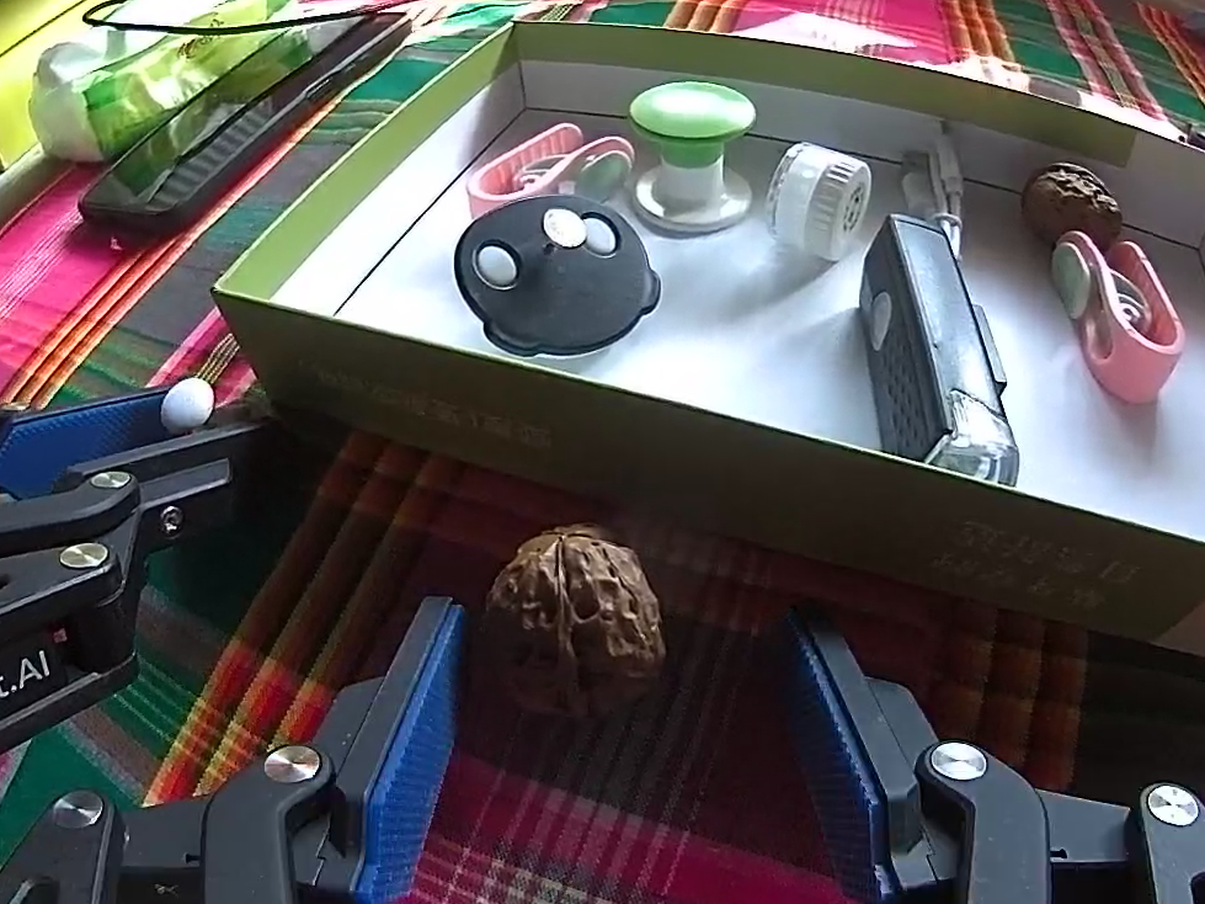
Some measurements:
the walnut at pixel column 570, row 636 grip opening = 2.6 centimetres
